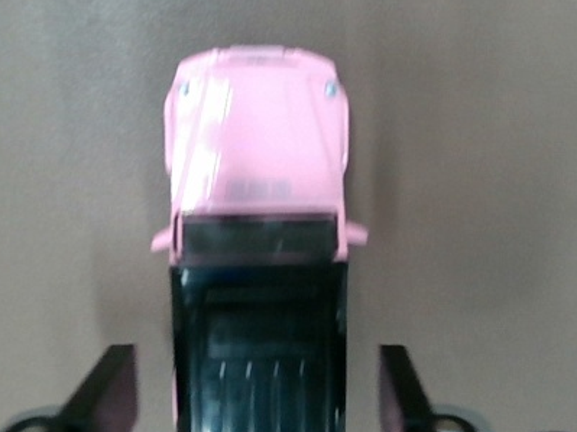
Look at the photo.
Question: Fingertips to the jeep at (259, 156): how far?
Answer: 6.6 cm.

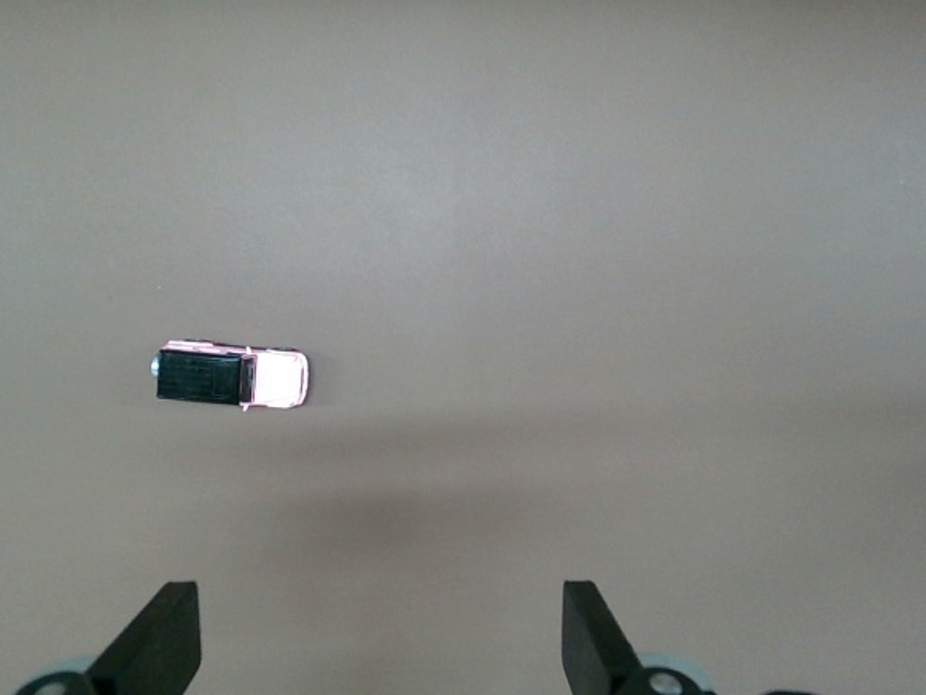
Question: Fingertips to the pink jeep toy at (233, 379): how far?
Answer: 39.4 cm.

